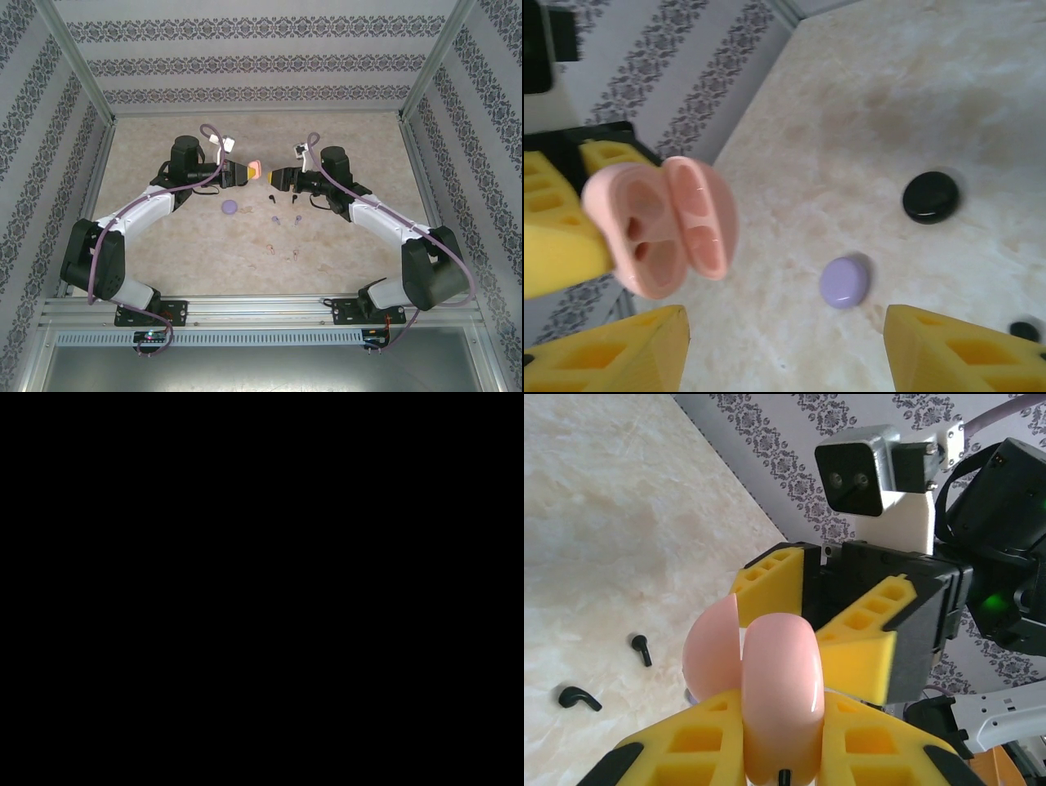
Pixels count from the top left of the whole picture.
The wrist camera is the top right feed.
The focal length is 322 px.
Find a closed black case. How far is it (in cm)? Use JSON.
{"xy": [930, 197], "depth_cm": 27.5}
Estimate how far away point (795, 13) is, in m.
0.742
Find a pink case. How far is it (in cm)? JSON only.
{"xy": [663, 224], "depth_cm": 11.1}
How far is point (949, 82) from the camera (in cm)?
34.1
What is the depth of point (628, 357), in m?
0.063
